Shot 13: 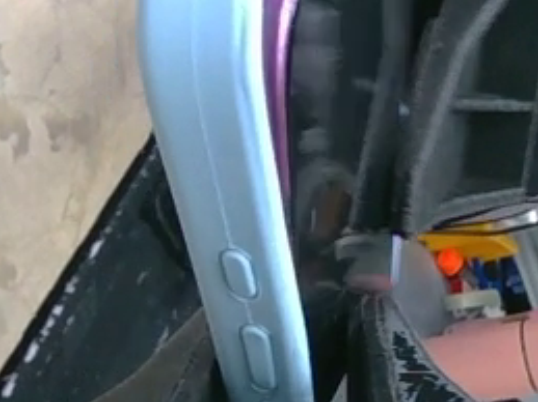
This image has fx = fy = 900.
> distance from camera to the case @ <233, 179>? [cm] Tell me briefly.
Its depth is about 8.7cm.
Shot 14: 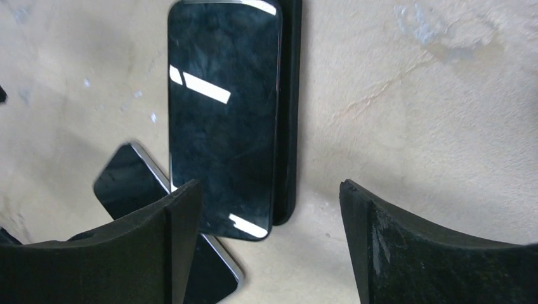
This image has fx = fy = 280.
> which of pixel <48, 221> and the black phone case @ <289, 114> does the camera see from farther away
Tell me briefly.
Pixel <48, 221> is farther.
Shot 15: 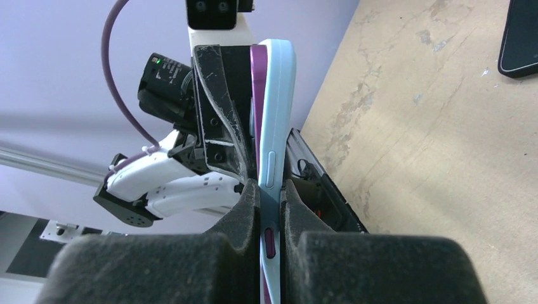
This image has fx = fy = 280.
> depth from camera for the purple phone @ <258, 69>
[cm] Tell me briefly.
Looks like 11.2cm.
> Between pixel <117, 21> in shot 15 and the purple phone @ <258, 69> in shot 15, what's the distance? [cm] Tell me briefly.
Estimated: 62.2cm.
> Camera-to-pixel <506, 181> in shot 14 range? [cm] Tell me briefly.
I'd say 14.0cm.
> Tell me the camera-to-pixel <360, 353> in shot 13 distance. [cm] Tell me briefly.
11.8cm from the camera.
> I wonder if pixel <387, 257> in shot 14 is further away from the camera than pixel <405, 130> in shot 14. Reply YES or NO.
NO
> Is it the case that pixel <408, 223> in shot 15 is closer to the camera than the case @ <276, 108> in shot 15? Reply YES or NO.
NO
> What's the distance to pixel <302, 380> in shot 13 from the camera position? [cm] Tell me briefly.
Maybe 10.6cm.
